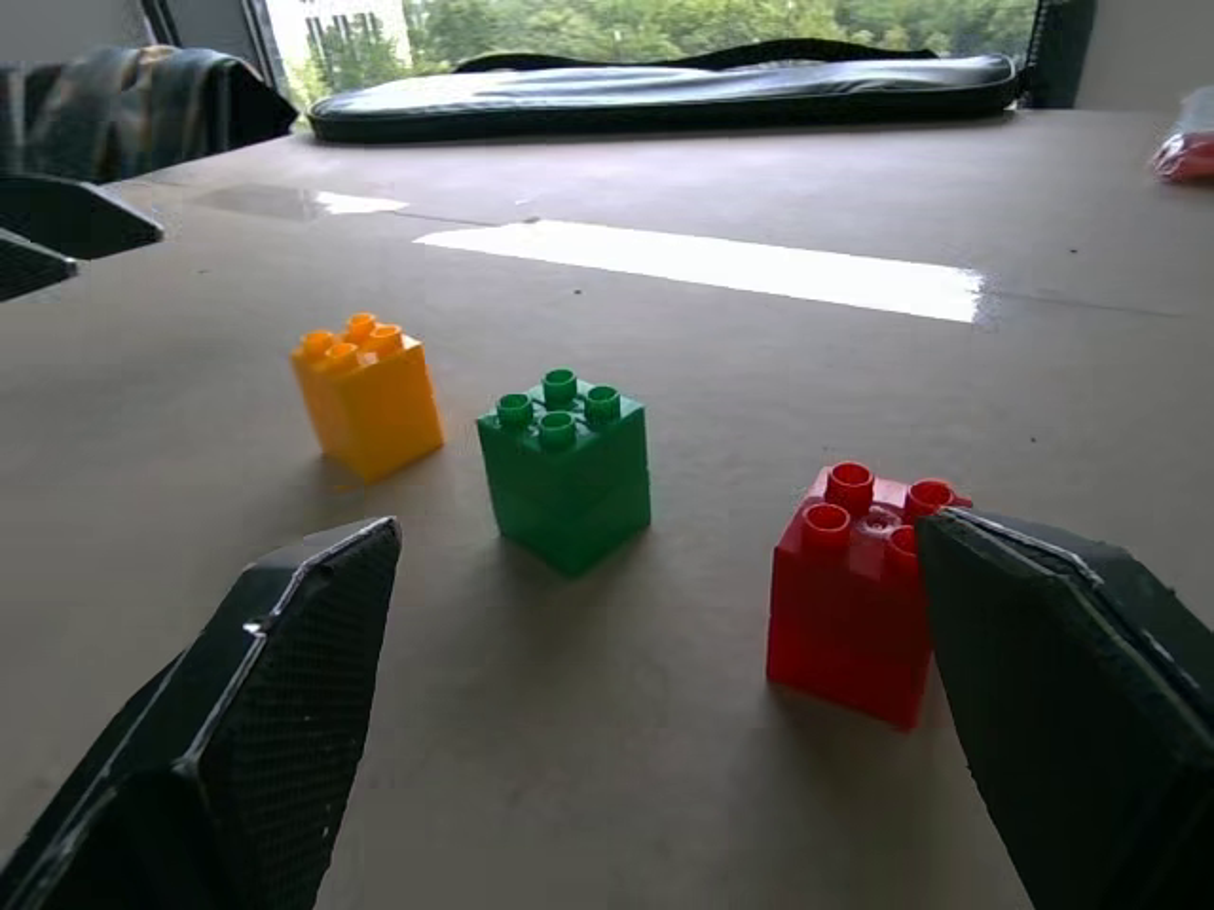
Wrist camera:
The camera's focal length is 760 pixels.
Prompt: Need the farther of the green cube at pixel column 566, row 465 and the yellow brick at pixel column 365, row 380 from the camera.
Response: the yellow brick

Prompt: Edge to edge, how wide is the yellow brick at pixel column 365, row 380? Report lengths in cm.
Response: about 4.0 cm

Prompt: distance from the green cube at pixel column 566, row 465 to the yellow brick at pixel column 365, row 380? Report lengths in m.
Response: about 0.081 m

